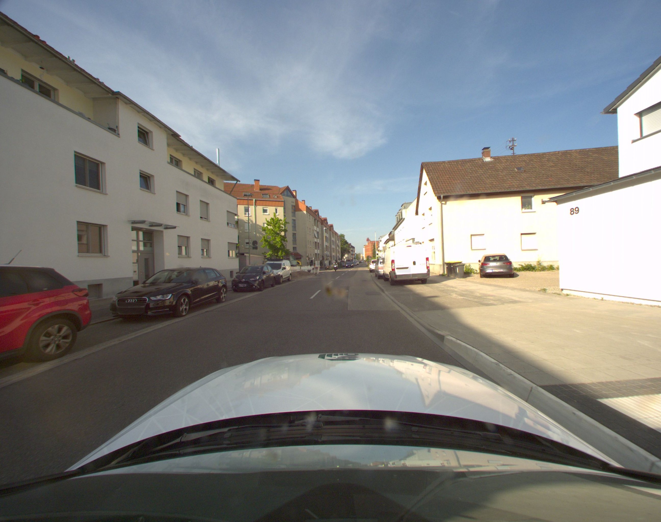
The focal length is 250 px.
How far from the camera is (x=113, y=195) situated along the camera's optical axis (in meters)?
11.3

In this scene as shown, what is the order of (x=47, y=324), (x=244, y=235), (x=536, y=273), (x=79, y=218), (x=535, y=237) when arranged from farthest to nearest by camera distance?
(x=244, y=235) > (x=535, y=237) > (x=536, y=273) > (x=79, y=218) > (x=47, y=324)

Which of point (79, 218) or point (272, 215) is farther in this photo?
point (272, 215)

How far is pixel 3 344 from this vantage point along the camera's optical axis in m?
3.45

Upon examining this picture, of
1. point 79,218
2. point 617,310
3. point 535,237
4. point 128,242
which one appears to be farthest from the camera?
point 535,237

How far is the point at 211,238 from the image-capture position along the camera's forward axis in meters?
19.0

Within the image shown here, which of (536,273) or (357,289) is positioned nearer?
(357,289)

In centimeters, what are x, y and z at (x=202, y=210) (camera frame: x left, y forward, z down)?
(980, 1826, -358)

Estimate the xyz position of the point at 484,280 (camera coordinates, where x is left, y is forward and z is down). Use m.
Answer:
(-8.22, 13.63, 1.13)

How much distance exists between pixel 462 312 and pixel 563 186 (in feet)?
58.6

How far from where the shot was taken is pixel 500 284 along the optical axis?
11650 mm

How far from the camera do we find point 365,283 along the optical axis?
1693 cm

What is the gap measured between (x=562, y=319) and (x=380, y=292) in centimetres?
741

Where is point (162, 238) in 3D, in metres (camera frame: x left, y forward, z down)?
(9.92, 14.17, -1.16)

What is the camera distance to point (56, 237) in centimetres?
907

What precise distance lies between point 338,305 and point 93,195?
37.0ft

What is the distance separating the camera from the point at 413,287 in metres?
12.4

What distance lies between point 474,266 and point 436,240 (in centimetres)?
338

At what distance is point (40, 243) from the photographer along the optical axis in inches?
338

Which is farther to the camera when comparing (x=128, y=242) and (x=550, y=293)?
(x=128, y=242)

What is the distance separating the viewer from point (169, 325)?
611 centimetres

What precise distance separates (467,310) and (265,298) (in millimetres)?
7613

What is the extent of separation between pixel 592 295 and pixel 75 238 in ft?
58.8
